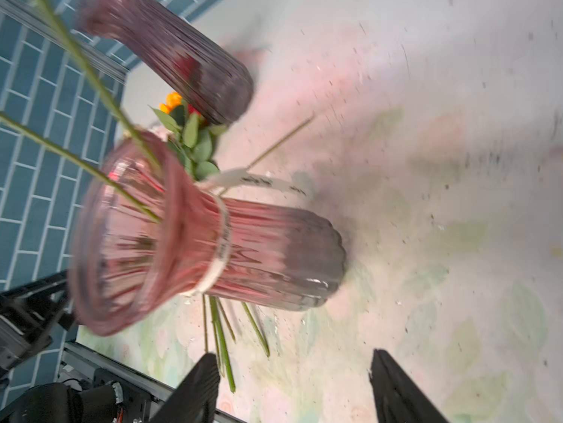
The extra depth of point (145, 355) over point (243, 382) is 13 cm.
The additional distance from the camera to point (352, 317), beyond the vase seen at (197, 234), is 13 cm.
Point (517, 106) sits 22 cm from the camera.
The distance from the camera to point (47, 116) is 68 cm.
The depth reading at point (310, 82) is 37 cm.
